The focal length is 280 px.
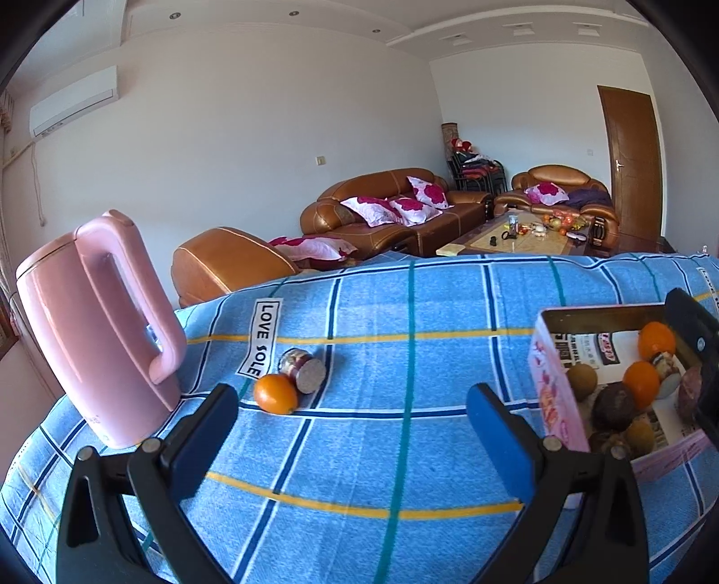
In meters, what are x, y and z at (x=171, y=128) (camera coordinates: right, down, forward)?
(-1.374, -1.368, 1.428)

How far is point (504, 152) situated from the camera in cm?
309.4

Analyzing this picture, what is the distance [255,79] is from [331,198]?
4.600 feet

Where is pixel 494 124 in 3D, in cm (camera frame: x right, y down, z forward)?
(210.5, -268.0, 297.1)

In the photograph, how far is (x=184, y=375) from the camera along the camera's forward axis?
28.5 cm

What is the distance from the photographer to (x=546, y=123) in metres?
2.413

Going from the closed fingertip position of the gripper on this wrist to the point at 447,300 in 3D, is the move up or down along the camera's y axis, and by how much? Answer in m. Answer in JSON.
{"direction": "up", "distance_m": 0.041}

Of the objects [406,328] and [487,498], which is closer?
[487,498]

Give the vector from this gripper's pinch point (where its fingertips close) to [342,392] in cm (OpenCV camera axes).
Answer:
(-0.8, 3.9, 9.9)

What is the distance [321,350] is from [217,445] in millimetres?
187

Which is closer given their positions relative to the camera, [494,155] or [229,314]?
[229,314]

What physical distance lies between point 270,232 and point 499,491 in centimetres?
240.0

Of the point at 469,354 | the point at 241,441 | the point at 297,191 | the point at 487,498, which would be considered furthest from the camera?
the point at 297,191

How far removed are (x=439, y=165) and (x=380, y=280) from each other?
4110mm

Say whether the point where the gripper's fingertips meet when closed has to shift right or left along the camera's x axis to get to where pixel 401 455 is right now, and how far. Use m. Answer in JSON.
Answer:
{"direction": "right", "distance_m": 0.033}

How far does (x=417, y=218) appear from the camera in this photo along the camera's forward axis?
223.8cm

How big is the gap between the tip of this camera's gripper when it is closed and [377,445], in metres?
0.078

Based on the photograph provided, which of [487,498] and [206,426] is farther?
[487,498]

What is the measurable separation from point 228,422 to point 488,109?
4.583 m

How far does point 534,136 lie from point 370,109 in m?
2.329

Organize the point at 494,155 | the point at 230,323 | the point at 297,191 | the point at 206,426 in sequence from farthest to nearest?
the point at 494,155
the point at 297,191
the point at 230,323
the point at 206,426

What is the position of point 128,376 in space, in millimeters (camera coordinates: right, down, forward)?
(-216, 67, 194)

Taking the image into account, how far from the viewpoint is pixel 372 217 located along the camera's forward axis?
206.2 centimetres

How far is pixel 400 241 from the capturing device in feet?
6.269

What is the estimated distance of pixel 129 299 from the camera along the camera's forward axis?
21.3 centimetres

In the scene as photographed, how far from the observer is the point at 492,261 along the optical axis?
0.839 feet

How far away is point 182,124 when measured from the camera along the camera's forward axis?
147.6 centimetres
